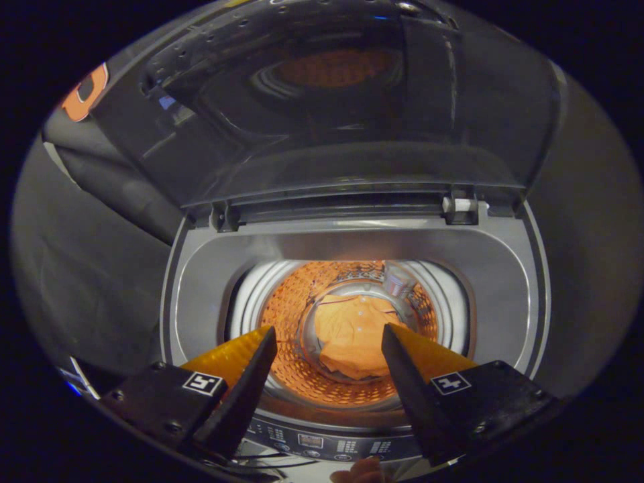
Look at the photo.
Tell me how far into the scene the point at (x=250, y=241) sits, measured from the camera. Answer in a sentence.
It's roughly 19.6 cm from the lens.

Give me the range from the camera to the washing machine @ (x=501, y=295). Tell me briefly.
Depth: 12.2 cm.

